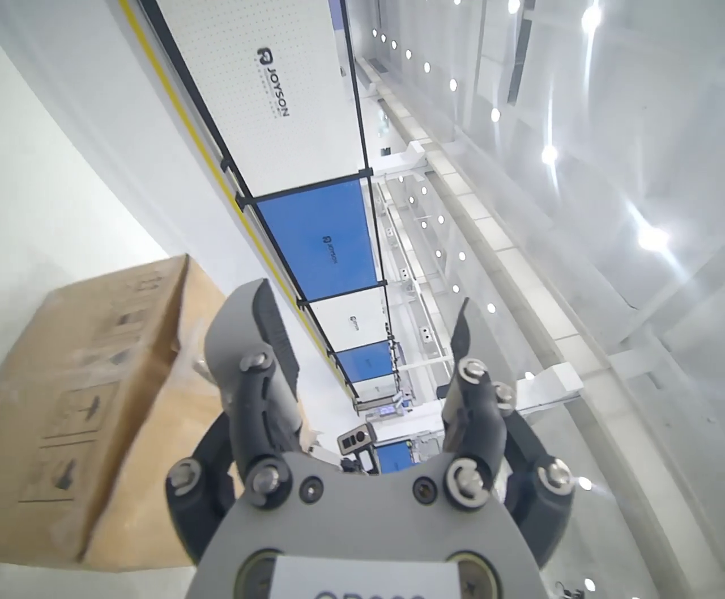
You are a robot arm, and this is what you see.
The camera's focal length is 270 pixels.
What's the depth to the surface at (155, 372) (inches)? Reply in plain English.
The surface at (155, 372) lies at roughly 7.5 inches from the camera.

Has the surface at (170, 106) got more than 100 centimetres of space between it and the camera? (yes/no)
yes

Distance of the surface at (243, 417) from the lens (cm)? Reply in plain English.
From the lens, the surface at (243, 417) is about 7.3 centimetres away.

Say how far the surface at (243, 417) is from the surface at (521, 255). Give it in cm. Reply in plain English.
In the real scene, the surface at (243, 417) and the surface at (521, 255) are separated by 733.5 centimetres, point to point.

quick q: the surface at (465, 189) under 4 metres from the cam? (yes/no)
no

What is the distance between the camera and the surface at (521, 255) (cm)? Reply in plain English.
Measured from the camera, the surface at (521, 255) is 635.8 centimetres away.

